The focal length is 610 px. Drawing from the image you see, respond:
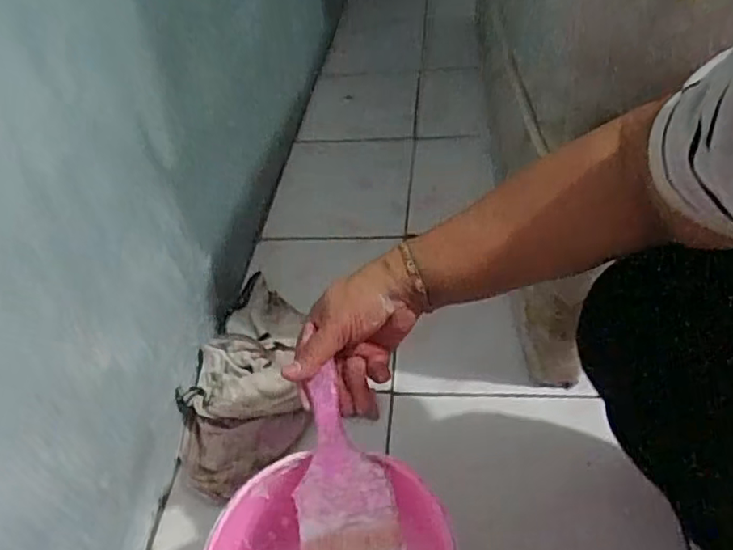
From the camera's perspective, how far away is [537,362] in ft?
2.304

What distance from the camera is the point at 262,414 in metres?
0.674

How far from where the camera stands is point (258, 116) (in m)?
0.943

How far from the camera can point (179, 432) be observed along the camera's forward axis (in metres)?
0.695

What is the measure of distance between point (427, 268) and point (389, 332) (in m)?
0.069

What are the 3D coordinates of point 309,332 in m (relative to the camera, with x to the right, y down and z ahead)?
(-0.046, 0.046, 0.493)

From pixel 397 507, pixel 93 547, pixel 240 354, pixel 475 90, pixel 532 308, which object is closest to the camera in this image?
pixel 397 507

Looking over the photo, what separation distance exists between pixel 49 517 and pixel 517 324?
49.7 centimetres

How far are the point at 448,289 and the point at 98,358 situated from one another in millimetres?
331

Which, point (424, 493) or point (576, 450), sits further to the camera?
point (576, 450)

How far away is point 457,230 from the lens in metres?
0.470

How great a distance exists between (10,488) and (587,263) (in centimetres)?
45.3

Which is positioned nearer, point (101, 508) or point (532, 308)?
point (101, 508)

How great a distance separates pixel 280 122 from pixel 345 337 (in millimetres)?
595

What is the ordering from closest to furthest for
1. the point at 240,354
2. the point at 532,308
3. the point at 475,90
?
the point at 532,308
the point at 240,354
the point at 475,90

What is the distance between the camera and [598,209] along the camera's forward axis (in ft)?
1.388

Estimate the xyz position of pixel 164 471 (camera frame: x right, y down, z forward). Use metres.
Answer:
(-0.218, 0.212, 0.662)

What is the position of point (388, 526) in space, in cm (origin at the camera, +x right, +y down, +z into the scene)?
(1.6, 18.3, 44.7)

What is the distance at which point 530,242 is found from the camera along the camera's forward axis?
44.6 cm

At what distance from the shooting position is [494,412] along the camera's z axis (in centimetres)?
70.0

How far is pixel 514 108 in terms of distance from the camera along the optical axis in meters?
0.969

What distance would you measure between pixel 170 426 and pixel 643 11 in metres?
0.603

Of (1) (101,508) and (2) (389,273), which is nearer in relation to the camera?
(2) (389,273)
